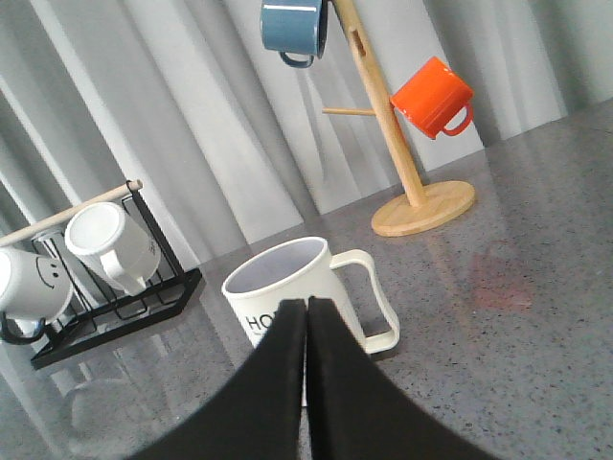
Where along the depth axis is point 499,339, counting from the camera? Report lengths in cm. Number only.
31.9
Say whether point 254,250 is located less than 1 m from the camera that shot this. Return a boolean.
True
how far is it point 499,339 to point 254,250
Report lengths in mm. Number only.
492
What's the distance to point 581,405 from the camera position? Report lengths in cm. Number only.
24.5
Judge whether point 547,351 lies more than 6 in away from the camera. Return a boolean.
True
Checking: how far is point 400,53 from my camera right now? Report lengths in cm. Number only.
68.1
